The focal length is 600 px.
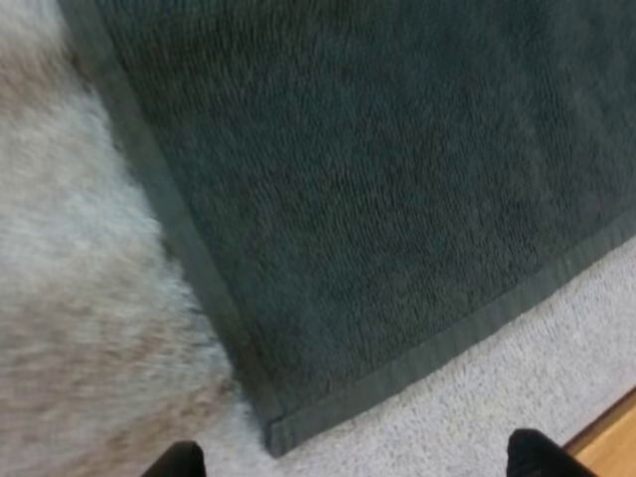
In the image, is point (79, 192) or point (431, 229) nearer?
point (79, 192)

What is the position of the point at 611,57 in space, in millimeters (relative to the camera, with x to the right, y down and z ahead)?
(105, -72, 229)

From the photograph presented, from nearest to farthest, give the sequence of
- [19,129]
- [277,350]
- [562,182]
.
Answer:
[19,129], [277,350], [562,182]

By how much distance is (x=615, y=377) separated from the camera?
0.818ft

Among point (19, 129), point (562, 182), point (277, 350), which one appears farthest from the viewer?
point (562, 182)

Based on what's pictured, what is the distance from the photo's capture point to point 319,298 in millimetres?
178

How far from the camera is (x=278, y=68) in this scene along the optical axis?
0.547 feet

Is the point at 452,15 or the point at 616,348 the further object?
the point at 616,348

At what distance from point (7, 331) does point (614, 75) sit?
220 mm

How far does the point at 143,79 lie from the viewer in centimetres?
15.0

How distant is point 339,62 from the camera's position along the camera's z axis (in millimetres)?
176

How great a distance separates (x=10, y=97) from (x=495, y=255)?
15.3cm

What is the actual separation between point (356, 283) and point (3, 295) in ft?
0.307

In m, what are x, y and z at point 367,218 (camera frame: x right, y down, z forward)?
(0.011, -0.009, 0.184)

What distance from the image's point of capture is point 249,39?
0.162 metres

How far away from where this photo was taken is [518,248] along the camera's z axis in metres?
0.215

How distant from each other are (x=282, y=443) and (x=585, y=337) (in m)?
0.131

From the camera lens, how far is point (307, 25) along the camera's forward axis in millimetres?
170

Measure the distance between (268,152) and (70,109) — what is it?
5.0cm

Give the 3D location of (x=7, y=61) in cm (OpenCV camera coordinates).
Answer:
(-7.3, -4.2, 13.7)

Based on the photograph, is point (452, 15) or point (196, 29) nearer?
point (196, 29)

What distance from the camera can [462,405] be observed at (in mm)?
209

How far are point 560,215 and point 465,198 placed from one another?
0.046 metres
